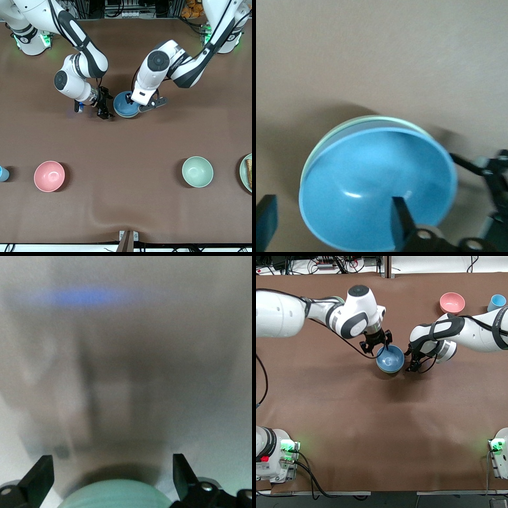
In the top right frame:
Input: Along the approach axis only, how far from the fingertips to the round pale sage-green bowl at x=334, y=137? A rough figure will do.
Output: about 3 cm
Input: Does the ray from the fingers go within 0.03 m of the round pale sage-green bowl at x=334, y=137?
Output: no
